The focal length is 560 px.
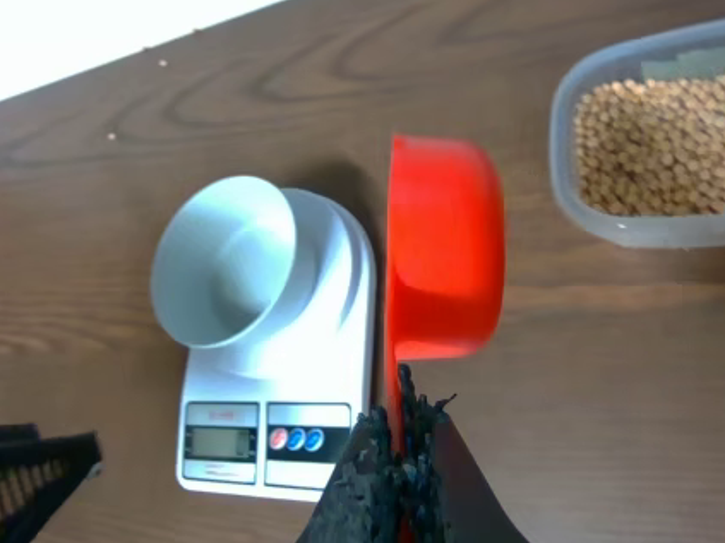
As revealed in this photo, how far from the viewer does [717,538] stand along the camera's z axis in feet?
0.891

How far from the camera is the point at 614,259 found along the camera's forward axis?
1.103 feet

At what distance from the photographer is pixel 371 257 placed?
0.398m

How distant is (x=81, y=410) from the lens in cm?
50.4

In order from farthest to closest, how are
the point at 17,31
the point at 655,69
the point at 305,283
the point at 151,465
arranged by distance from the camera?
the point at 17,31 > the point at 151,465 > the point at 305,283 > the point at 655,69

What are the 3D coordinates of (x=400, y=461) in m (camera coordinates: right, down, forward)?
(0.006, 0.028, 0.082)

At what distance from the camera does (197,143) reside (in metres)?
0.551

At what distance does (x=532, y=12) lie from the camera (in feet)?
1.387

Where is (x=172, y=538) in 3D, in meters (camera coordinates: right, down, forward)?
(-0.140, 0.198, 0.419)

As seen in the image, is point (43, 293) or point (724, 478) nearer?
point (724, 478)

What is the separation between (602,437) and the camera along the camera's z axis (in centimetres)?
30.9

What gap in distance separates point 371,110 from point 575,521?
1.100 feet

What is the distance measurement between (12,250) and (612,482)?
25.15 inches

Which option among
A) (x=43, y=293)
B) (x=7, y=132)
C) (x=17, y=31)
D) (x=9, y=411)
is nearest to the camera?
(x=9, y=411)

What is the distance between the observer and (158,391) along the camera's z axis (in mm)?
470

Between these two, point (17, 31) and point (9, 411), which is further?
point (17, 31)

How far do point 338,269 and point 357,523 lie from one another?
0.317 meters

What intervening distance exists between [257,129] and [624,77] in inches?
12.75

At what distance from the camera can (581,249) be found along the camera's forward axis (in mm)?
347

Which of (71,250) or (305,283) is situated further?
(71,250)

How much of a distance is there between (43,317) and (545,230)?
49.2 cm

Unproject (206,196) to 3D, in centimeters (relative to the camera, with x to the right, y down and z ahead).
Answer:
(-10.9, -5.3, 39.4)

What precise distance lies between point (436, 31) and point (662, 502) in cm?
38.0
